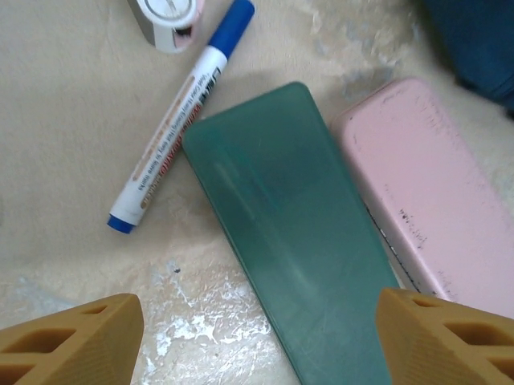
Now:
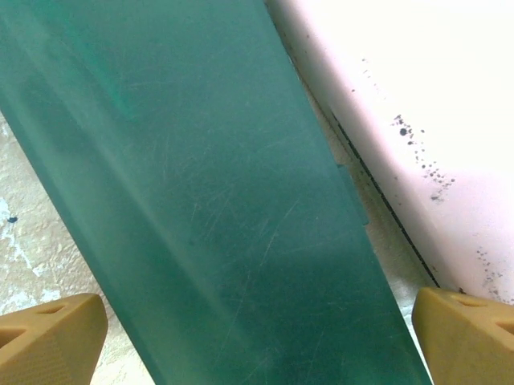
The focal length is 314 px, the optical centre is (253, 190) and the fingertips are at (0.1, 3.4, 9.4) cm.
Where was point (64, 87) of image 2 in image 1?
[244, 198]
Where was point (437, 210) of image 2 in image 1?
[420, 253]
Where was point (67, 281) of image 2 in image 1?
[209, 309]
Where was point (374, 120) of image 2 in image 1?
[390, 212]
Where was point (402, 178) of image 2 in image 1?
[403, 239]
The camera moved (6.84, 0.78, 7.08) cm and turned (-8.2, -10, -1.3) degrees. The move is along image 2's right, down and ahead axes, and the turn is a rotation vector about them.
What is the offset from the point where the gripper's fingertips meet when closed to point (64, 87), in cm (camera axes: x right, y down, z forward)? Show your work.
Match in image 1: (244, 198)
Lens distortion: small
Without the rotation = (244, 198) rotated by (8.2, 10, 1.3) degrees = (300, 153)
Disparity in x = 300 - 64 = 236 px
Pixels from centre = 300 - 253 = 47 px
Depth = (focal length * move right - pixels from centre * move ahead) / disparity = (314 * 6.84 - 47 * 7.08) / 236 = (2147.76 - 332.76) / 236 = 1815 / 236 = 7.7 cm
Right of the camera = (x - centre x) * depth / focal length = (64 - 253) * 7.7 / 314 = -4.6 cm
Down from the camera = (y - centre y) * depth / focal length = (87 - 190) * 7.7 / 314 = -2.5 cm
Offset = (right, down, depth) - fingertips = (-4.6, -2.5, 7.7) - (0.1, 3.4, 9.4) = (-4.7, -5.9, -1.7) cm
Would closing now pinch that exact spot? no
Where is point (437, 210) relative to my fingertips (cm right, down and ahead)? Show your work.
Match in image 1: (420, 253)
Lens distortion: small
Without the rotation = (420, 253) rotated by (8.2, 10, 1.3) degrees = (493, 217)
Disparity in x = 493 - 437 = 56 px
Pixels from centre = 493 - 253 = 240 px
Depth = (focal length * move right - pixels from centre * move ahead) / disparity = (314 * 6.84 - 240 * 7.08) / 56 = (2147.76 - 1699.2) / 56 = 448.56 / 56 = 8.0 cm
Right of the camera = (x - centre x) * depth / focal length = (437 - 253) * 8.0 / 314 = 4.7 cm
Down from the camera = (y - centre y) * depth / focal length = (210 - 190) * 8.0 / 314 = 0.5 cm
Offset = (right, down, depth) - fingertips = (4.7, 0.5, 8.0) - (0.1, 3.4, 9.4) = (4.6, -2.9, -1.4) cm
Would closing now pinch that exact spot? no
